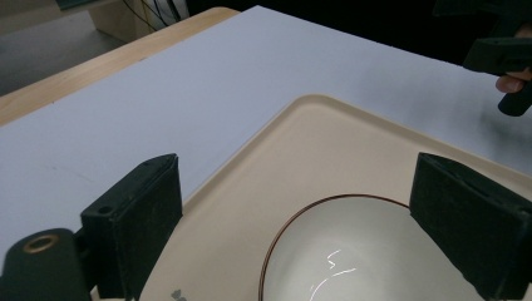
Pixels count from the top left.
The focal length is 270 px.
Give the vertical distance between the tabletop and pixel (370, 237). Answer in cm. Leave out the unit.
4.2
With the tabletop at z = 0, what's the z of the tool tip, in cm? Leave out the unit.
11.2
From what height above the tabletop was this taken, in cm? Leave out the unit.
19.8
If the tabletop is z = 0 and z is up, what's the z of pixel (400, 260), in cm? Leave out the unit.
3.5
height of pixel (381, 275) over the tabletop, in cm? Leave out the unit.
2.0
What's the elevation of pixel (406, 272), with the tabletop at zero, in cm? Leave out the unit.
3.0
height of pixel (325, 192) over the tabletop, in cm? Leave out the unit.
0.0
